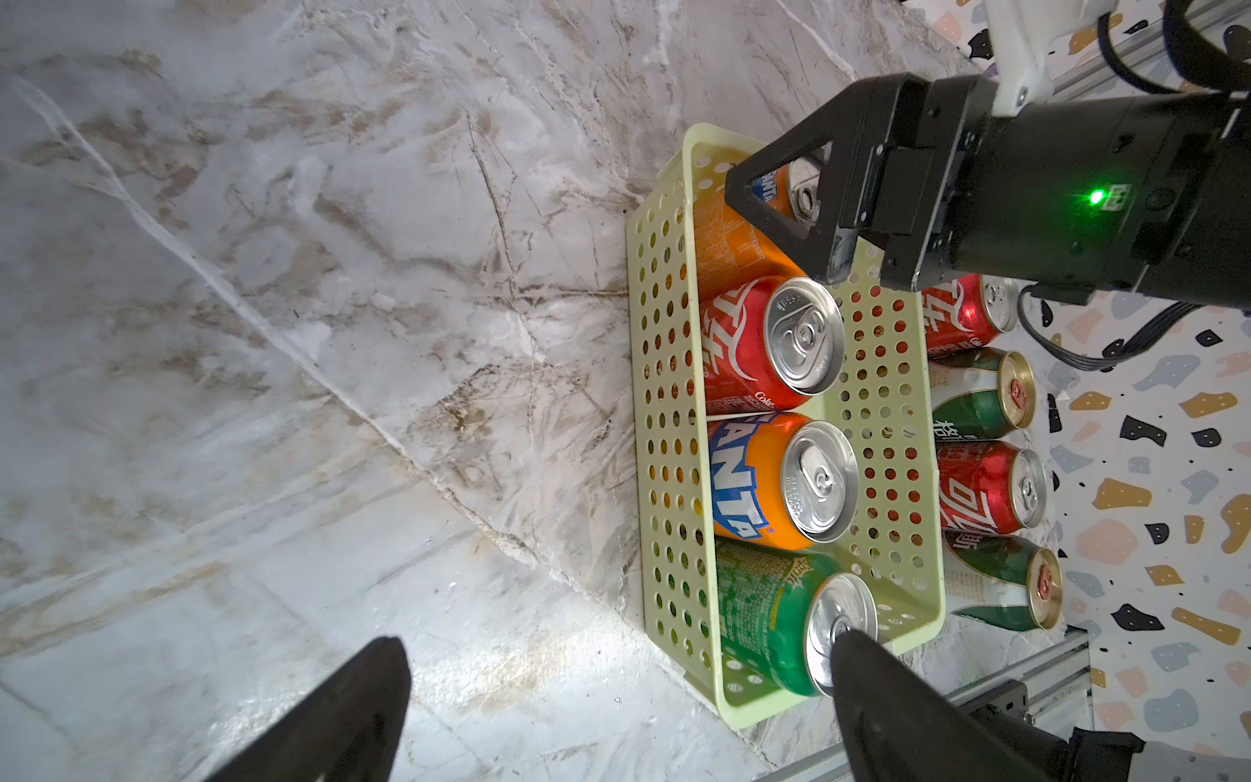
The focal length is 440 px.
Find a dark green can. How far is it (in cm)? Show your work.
Pixel: (788, 598)
Endpoints: (719, 611), (876, 633)
Size in pixels = √((876 - 719)² + (633 - 611)²) = 159 px
Real size ≈ 7.7 cm
Depth = focal length × real size / size in pixels = 440 × 7.7 / 159 = 21.3 cm
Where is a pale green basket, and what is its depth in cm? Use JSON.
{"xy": [875, 403], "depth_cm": 35.0}
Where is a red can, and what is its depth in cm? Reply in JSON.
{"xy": [992, 479], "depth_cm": 31.4}
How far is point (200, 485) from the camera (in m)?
0.19
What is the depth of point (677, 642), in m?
0.26
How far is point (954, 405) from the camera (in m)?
0.33
